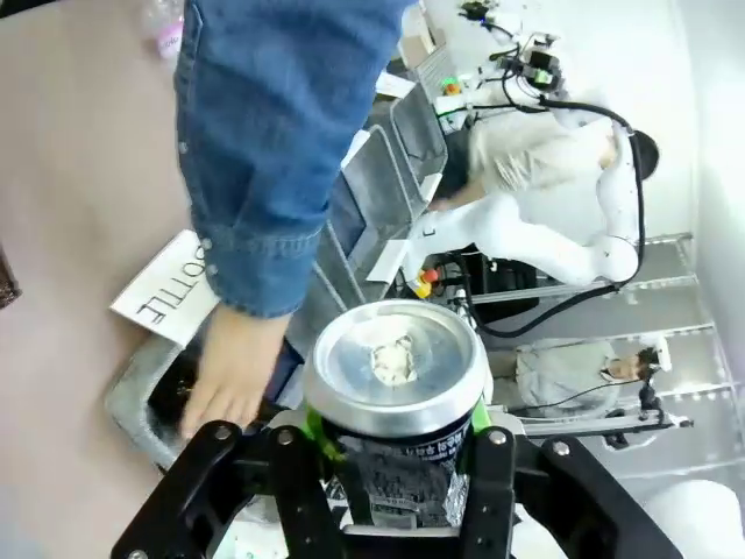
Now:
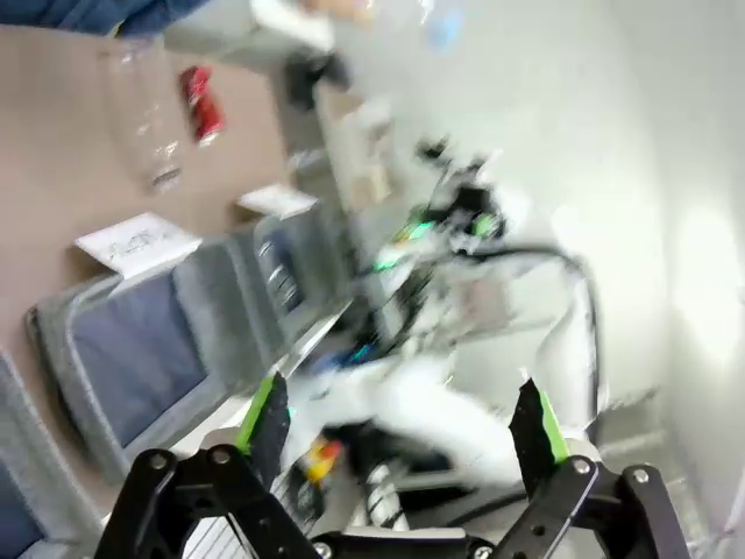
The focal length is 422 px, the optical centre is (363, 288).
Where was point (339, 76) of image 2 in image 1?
out of view
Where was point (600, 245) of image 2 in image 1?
[640, 95]
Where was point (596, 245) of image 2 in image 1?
[637, 95]
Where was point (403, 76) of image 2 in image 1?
out of view
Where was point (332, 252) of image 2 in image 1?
[432, 118]
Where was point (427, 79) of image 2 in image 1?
out of view
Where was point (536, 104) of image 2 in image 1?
out of view
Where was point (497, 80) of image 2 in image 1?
out of view
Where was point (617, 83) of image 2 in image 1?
out of view
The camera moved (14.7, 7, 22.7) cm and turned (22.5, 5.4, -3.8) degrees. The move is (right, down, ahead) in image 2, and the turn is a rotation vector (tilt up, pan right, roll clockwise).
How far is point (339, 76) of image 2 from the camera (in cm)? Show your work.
Match in image 1: out of view, so can't triangulate
Depth ≈ 216.8 cm
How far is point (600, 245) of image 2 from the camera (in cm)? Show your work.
Match in image 1: (640, 95)
Lens distortion: too large to triangulate
Depth ≈ 226.8 cm
